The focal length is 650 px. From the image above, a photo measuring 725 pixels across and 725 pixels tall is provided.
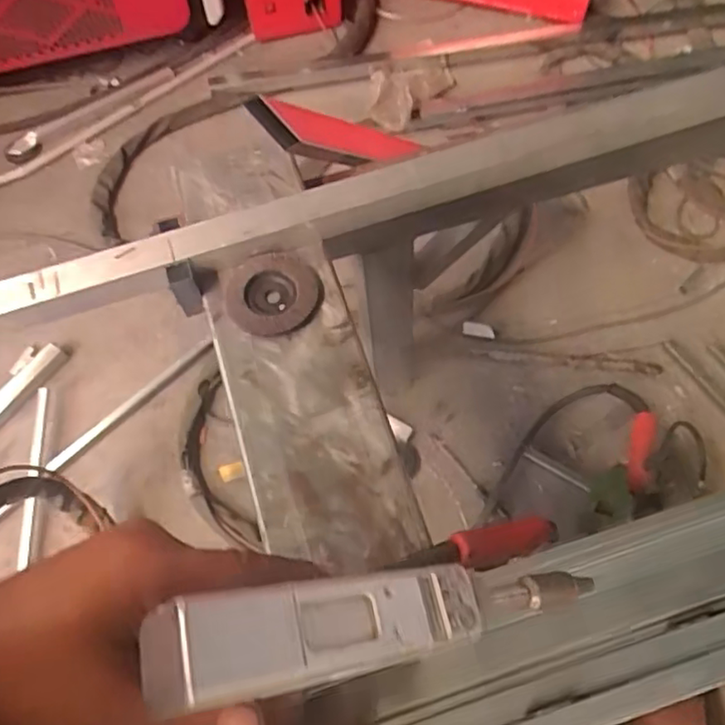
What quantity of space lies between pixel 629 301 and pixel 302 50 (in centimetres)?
128.3

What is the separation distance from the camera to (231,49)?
198.1cm

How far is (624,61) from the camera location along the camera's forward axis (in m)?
1.837

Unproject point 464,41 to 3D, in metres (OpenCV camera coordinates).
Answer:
(0.299, -0.947, 1.924)

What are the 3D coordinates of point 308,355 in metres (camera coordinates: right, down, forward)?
(-0.056, -0.007, 0.684)

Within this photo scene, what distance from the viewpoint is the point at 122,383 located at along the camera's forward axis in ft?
4.903

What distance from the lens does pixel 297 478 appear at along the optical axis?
634 millimetres

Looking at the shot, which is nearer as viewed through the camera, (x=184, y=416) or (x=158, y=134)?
(x=184, y=416)

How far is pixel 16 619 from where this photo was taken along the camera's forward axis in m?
0.244

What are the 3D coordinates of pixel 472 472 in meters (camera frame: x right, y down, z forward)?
(0.225, 0.225, 1.337)

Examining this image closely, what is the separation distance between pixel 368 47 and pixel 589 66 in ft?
2.088

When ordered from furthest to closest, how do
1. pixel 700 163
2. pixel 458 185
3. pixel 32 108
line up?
pixel 32 108 > pixel 700 163 > pixel 458 185

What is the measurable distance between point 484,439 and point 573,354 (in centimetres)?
28.6

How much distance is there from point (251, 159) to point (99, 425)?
875 millimetres

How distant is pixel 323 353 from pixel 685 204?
134.9 centimetres

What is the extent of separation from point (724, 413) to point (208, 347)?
1.107 metres

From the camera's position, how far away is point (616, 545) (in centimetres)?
49.0

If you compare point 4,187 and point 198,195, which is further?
point 4,187

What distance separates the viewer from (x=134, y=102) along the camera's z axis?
1936 mm

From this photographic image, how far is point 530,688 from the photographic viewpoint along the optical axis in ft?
1.543

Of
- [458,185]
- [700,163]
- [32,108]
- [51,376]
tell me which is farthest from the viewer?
[32,108]

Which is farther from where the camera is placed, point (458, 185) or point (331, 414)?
point (458, 185)

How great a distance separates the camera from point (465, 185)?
747 mm
